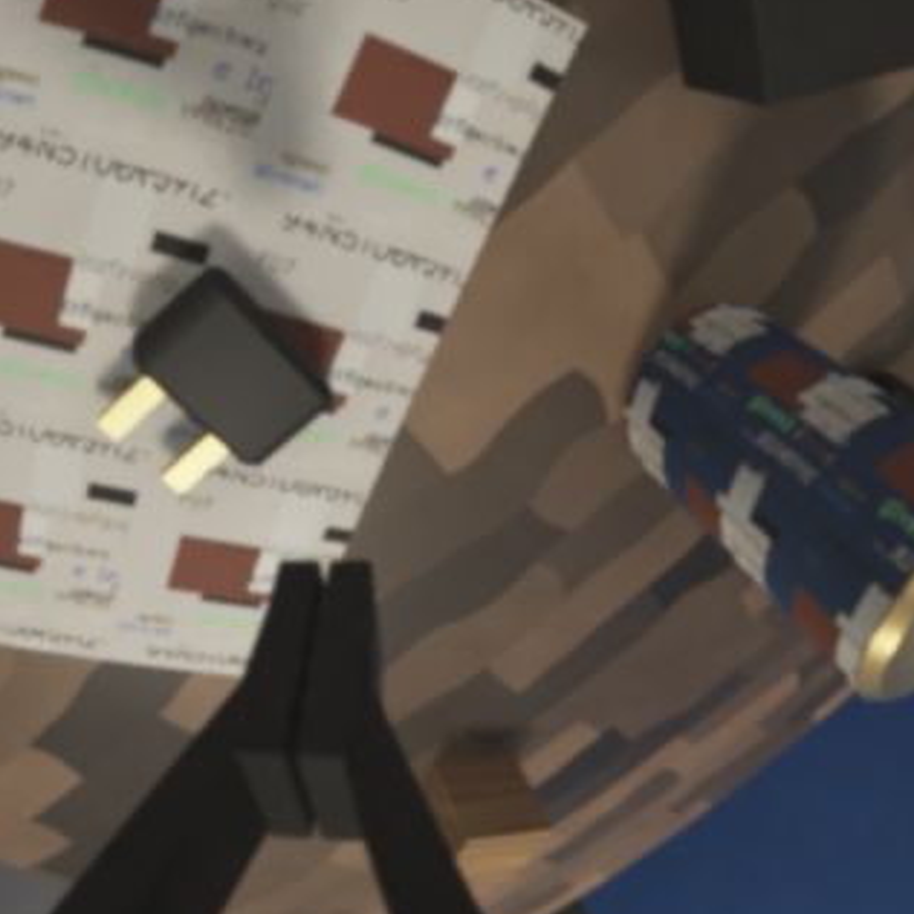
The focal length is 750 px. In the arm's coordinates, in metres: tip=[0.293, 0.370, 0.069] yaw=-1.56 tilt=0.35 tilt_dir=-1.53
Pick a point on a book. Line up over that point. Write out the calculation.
Book: pixel (102, 192)
Going straight down, the gripper lands at: (272, 414)
Offset right in the image ~ -0.030 m
Offset up in the image ~ 0.054 m
Image right, in the arm's axes = (cos(yaw), sin(yaw)) = (cos(-1.56), sin(-1.56)) = (0.011, -1.000)
Image up, in the arm's axes = (-sin(yaw), cos(yaw)) = (1.000, 0.011)
Move = offset right * image right + offset up * image up = -0.030 * (0.011, -1.000) + 0.054 * (1.000, 0.011) = (0.054, 0.031) m
Goal = tip + move = (0.293, 0.370) + (0.054, 0.031) = (0.347, 0.401) m
Distance to move = sqrt(0.054**2 + 0.031**2) = 0.062 m
Lined up already (within 0.02 m)? 0.062 >= 0.02, so no
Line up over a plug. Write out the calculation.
Plug: pixel (221, 377)
Going straight down, the gripper lands at: (272, 414)
Offset right in the image ~ -0.010 m
Offset up in the image ~ 0.012 m
Image right, in the arm's axes = (cos(yaw), sin(yaw)) = (cos(-1.56), sin(-1.56)) = (0.011, -1.000)
Image up, in the arm's axes = (-sin(yaw), cos(yaw)) = (1.000, 0.011)
Move = offset right * image right + offset up * image up = -0.010 * (0.011, -1.000) + 0.012 * (1.000, 0.011) = (0.012, 0.010) m
Goal = tip + move = (0.293, 0.370) + (0.012, 0.010) = (0.305, 0.380) m
Distance to move = sqrt(0.012**2 + 0.010**2) = 0.016 m
Lined up already (within 0.02 m)? 0.016 < 0.02, so yes
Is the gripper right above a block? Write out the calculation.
Block: pixel (487, 814)
Going straight down, the gripper lands at: (272, 414)
Offset right in the image ~ 0.055 m
Offset up in the image ~ -0.207 m
Image right, in the arm's axes = (cos(yaw), sin(yaw)) = (cos(-1.56), sin(-1.56)) = (0.011, -1.000)
Image up, in the arm's axes = (-sin(yaw), cos(yaw)) = (1.000, 0.011)
Move = offset right * image right + offset up * image up = 0.055 * (0.011, -1.000) + (-0.207) * (1.000, 0.011) = (-0.206, -0.057) m
Goal = tip + move = (0.293, 0.370) + (-0.206, -0.057) = (0.087, 0.313) m
Distance to move = sqrt((-0.206)**2 + (-0.057)**2) = 0.214 m
Lined up (within 0.02 m)? 0.214 >= 0.02, so no
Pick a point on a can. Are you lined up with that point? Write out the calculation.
Can: pixel (828, 496)
Going straight down, the gripper lands at: (272, 414)
Offset right in the image ~ 0.117 m
Offset up in the image ~ -0.014 m
Image right, in the arm's axes = (cos(yaw), sin(yaw)) = (cos(-1.56), sin(-1.56)) = (0.011, -1.000)
Image up, in the arm's axes = (-sin(yaw), cos(yaw)) = (1.000, 0.011)
Move = offset right * image right + offset up * image up = 0.117 * (0.011, -1.000) + (-0.014) * (1.000, 0.011) = (-0.013, -0.117) m
Goal = tip + move = (0.293, 0.370) + (-0.013, -0.117) = (0.280, 0.253) m
Distance to move = sqrt((-0.013)**2 + (-0.117)**2) = 0.118 m
Lined up (within 0.02 m)? 0.118 >= 0.02, so no
